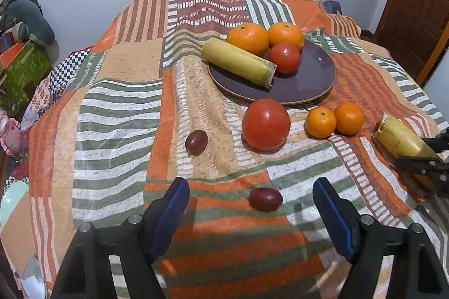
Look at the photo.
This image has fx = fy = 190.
Distance of the small dark fruit at (196, 142) from the lens? -> It's roughly 189 millimetres from the lens.
would the large tomato at (266, 120) be more than 30 millimetres across -> yep
